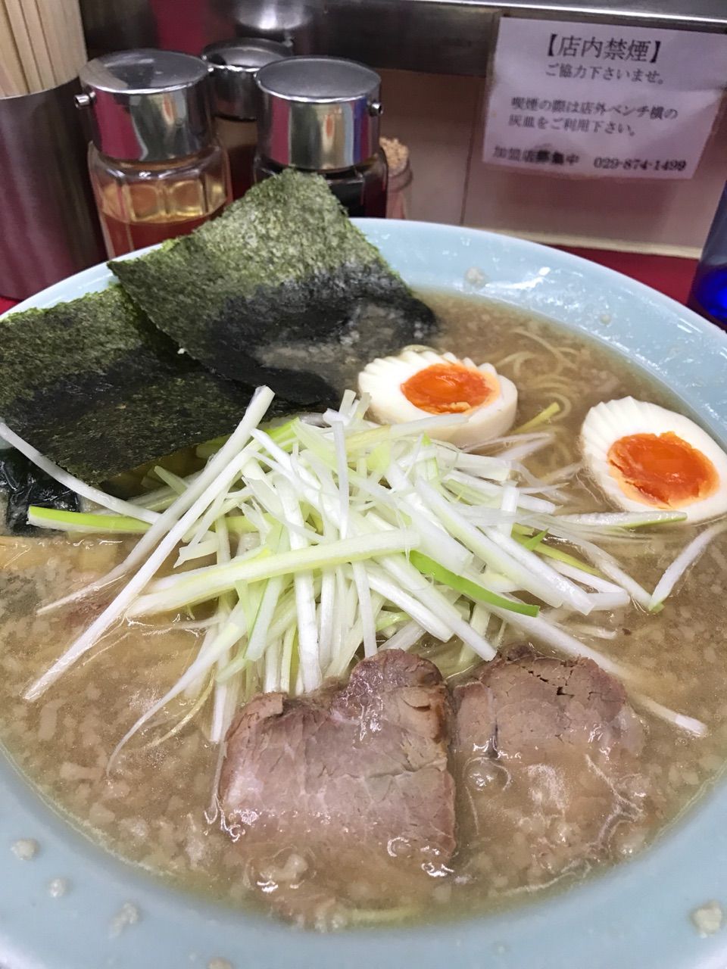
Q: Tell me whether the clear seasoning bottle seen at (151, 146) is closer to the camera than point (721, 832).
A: No
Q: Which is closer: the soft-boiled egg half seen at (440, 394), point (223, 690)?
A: Point (223, 690)
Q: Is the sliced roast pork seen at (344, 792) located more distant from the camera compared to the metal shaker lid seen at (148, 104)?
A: No
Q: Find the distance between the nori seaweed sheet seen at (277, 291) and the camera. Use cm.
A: 35.1 centimetres
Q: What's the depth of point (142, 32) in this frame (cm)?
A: 38.4 centimetres
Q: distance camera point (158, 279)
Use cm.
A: 32.8 centimetres
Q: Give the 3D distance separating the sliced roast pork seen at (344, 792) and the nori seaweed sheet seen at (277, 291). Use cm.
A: 19.2 centimetres
